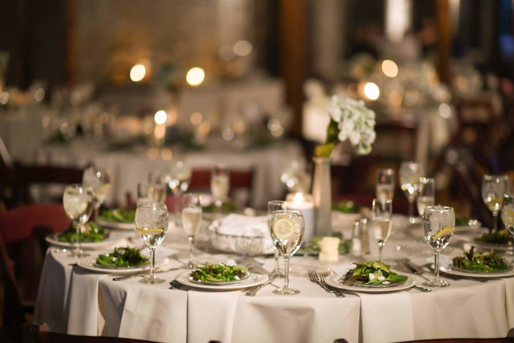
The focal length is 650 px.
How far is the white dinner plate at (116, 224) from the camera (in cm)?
276.4
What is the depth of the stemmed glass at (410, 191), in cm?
280.9
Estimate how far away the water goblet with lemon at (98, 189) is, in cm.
270.9
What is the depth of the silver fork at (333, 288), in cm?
190.4
